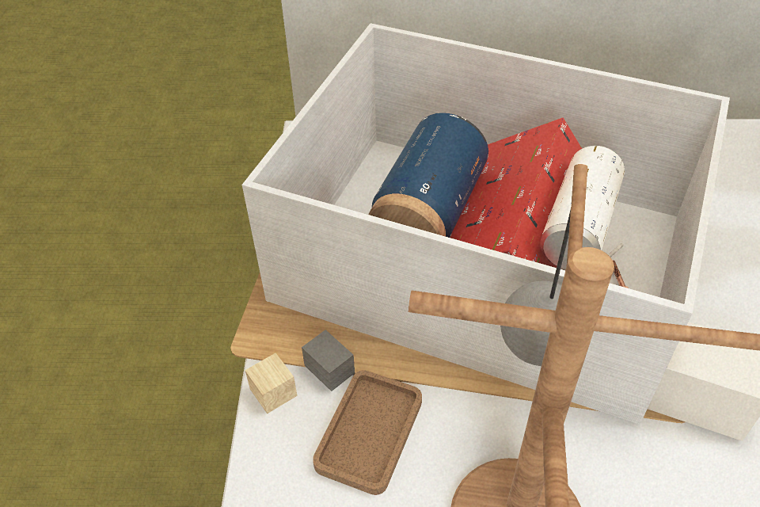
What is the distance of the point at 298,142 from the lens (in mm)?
760

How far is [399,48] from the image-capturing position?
0.87 m

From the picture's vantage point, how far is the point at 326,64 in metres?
1.15

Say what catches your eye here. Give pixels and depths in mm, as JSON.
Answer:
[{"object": "box", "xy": [711, 388], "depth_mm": 658}, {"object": "can", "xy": [596, 203], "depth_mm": 667}]

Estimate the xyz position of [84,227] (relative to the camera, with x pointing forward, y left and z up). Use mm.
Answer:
(2206, 873, 76)

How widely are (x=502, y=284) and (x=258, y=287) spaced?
0.30m

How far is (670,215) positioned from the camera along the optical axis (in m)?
0.89

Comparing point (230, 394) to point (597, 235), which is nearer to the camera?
point (597, 235)

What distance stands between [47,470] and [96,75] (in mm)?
1574

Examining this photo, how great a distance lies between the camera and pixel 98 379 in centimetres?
184.7

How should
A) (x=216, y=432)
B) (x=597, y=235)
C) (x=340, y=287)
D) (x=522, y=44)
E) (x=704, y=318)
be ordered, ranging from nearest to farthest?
1. (x=597, y=235)
2. (x=340, y=287)
3. (x=704, y=318)
4. (x=522, y=44)
5. (x=216, y=432)

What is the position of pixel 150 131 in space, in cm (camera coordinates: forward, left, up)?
(250.7, 77.1, 40.8)

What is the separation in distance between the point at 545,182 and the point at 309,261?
241mm

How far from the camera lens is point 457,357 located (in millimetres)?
745

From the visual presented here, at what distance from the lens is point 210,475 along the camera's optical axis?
1671mm

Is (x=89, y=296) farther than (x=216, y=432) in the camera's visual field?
Yes

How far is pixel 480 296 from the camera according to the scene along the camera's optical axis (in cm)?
66.5

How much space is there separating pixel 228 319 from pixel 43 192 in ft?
2.68
